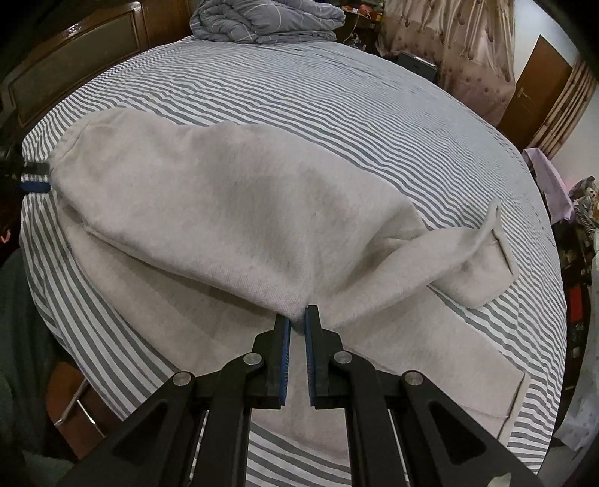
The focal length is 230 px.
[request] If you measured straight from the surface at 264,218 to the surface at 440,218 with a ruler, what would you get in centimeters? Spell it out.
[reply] Twenty-seven centimetres.
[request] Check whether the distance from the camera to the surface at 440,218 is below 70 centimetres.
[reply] Yes.
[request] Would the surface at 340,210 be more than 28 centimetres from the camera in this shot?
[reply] No.
